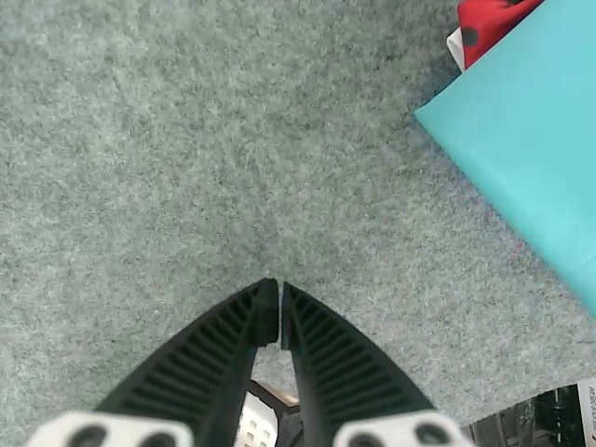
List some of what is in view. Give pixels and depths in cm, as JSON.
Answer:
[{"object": "red cloth", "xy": [489, 22], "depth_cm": 19.2}, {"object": "flat teal cloth", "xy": [531, 140], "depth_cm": 19.5}]

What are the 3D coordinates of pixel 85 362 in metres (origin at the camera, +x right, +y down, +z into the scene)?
(-0.135, 0.084, 0.256)

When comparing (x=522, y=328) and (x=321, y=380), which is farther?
(x=522, y=328)

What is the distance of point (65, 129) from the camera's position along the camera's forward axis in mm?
219

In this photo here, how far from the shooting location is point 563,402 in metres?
1.199

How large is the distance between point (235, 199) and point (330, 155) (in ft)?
0.191

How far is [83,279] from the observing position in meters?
0.242

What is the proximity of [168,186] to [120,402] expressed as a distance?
165mm

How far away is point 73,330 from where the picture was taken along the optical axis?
0.821 feet

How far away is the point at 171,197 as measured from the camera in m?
0.232

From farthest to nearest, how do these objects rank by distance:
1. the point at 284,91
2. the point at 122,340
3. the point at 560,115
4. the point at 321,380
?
1. the point at 122,340
2. the point at 284,91
3. the point at 560,115
4. the point at 321,380

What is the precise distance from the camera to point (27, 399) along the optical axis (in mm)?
260

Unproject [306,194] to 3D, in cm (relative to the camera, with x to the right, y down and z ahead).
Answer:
(0.0, -1.7, 23.5)

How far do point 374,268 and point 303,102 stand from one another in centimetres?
10.3

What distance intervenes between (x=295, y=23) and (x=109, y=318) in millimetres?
195

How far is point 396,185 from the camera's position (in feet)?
0.779

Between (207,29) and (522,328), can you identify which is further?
(522,328)

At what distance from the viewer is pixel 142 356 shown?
0.256 meters
